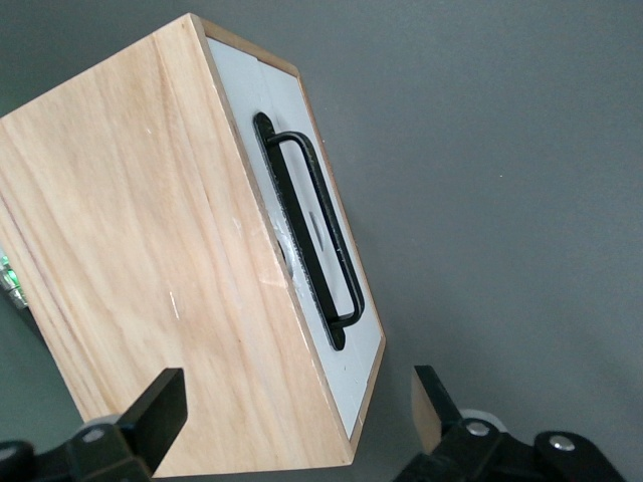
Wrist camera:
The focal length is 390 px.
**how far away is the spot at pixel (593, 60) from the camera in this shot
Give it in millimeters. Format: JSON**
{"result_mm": 366}

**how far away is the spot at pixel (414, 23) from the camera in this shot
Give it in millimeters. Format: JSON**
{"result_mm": 400}

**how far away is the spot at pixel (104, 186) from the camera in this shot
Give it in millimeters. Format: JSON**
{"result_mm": 298}

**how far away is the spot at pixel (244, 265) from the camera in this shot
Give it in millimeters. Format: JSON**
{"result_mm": 281}

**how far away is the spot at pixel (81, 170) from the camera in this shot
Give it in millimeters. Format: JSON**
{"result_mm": 300}

